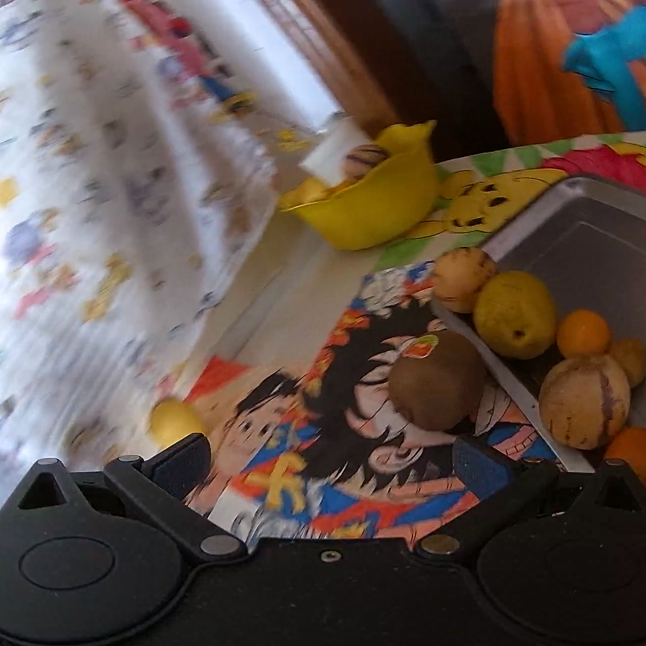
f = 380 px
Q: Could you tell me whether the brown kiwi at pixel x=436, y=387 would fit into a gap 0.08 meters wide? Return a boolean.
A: true
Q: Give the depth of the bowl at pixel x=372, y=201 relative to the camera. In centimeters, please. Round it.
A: 38
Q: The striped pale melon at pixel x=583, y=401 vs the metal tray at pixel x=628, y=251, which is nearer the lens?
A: striped pale melon
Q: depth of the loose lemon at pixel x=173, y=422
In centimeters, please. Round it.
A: 34
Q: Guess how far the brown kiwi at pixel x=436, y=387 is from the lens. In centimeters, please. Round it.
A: 20
